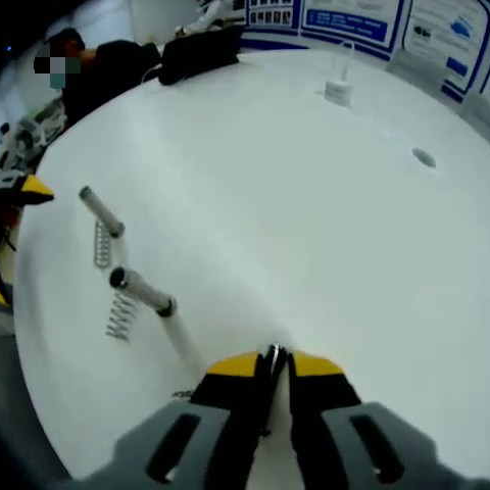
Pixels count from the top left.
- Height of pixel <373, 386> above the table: 0 centimetres
